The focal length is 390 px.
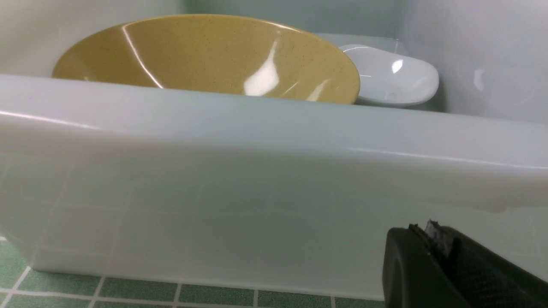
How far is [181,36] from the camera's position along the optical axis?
1.218 ft

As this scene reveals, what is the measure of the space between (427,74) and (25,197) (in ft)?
1.31

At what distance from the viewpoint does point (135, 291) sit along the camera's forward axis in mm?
236

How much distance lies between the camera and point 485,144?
144mm

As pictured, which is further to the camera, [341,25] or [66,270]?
[341,25]

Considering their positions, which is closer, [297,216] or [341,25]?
[297,216]

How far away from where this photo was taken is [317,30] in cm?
59.7

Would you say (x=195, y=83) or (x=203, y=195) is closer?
(x=203, y=195)

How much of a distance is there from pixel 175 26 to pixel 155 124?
0.26m

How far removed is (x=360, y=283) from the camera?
0.23 m

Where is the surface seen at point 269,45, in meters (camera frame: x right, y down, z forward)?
(-0.007, -0.112, 0.379)

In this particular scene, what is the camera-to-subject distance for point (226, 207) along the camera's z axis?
17.1 cm

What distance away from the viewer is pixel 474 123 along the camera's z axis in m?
0.15

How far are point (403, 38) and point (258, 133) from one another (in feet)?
1.65

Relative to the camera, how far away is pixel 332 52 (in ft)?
1.14

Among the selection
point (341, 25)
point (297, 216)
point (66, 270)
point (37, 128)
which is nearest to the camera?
point (37, 128)

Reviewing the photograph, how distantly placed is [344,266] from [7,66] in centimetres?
24.4

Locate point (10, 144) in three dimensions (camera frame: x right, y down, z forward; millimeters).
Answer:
(-101, -6, 148)

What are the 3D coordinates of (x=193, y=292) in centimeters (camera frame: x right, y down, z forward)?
(-5.0, 8.3, 23.8)

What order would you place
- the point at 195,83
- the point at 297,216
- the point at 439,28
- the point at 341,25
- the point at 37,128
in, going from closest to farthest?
the point at 37,128 < the point at 297,216 < the point at 195,83 < the point at 439,28 < the point at 341,25

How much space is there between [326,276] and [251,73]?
22.5cm

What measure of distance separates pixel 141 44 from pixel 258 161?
25.7cm

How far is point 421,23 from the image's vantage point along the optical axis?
520 mm
